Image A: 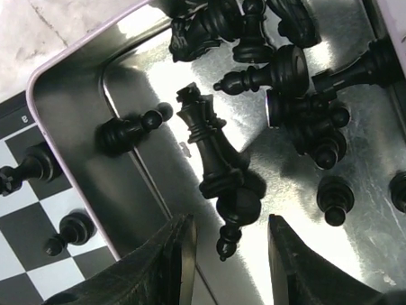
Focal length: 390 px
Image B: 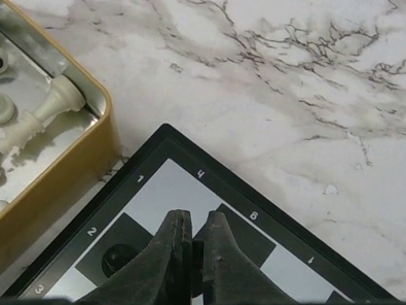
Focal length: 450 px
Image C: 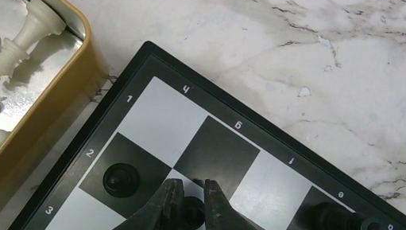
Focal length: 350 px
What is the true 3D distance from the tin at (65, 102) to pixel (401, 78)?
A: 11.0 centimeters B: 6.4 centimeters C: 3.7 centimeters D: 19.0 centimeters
D: 19.0 centimeters
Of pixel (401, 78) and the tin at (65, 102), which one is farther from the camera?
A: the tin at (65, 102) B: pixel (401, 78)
B: pixel (401, 78)
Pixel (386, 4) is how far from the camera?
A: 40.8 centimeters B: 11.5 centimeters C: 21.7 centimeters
C: 21.7 centimeters
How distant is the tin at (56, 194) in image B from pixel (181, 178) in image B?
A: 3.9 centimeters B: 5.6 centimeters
B: 5.6 centimeters
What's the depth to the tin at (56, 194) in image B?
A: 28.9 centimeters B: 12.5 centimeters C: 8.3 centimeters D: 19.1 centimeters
D: 19.1 centimeters
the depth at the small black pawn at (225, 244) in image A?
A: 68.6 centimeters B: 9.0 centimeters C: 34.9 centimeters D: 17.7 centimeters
D: 17.7 centimeters
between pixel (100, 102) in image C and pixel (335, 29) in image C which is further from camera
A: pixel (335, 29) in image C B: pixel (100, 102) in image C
A: pixel (335, 29) in image C
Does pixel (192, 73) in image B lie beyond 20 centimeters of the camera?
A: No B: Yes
B: Yes
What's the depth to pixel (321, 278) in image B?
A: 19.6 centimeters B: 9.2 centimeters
A: 19.6 centimeters
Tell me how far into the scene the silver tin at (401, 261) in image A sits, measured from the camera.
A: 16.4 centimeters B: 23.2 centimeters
A: 16.4 centimeters
